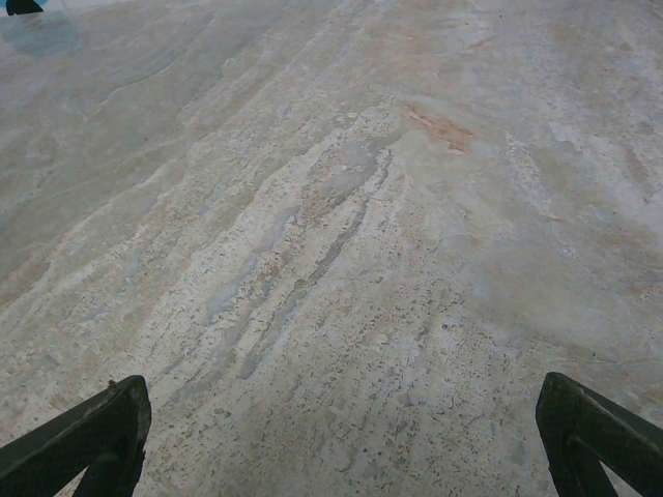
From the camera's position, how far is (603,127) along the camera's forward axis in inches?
7.99

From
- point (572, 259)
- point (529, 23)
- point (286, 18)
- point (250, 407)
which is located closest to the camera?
point (250, 407)

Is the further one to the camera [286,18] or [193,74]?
[286,18]

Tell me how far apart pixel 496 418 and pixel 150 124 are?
24.5 centimetres

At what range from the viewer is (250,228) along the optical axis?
18.1cm

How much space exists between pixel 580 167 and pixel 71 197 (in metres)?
0.252

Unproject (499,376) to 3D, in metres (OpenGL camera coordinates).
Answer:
(0.051, -0.040, -0.126)

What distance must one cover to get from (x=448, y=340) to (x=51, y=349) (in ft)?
0.474

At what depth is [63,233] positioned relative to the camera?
0.629ft

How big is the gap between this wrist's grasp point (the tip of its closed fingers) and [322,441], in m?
0.033

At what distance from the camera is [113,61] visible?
0.323m

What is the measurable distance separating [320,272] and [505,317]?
6.9 cm

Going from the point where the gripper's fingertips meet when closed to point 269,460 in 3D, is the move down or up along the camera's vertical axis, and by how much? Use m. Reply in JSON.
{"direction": "down", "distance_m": 0.027}

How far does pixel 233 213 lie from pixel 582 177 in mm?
159

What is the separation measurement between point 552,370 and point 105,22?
47.1cm

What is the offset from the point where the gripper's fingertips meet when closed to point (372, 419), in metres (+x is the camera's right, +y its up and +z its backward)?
(0.009, -0.017, -0.027)

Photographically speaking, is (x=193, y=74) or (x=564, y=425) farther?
(x=193, y=74)

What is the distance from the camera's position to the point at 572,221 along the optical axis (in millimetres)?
165

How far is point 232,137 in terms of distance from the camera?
23.1 cm

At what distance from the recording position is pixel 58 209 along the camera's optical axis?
0.204 m

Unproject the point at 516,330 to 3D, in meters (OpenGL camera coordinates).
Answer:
(0.061, -0.027, -0.136)

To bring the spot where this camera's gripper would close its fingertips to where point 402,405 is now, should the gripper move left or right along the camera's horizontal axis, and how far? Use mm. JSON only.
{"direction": "right", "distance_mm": 18}

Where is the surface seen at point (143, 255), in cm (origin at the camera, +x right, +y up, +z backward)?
(-8.4, -0.3, -17.6)

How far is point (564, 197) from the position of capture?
17.4 cm

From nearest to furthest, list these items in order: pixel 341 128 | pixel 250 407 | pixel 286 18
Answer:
1. pixel 250 407
2. pixel 341 128
3. pixel 286 18

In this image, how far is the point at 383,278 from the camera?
15.6cm

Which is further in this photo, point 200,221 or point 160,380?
point 200,221
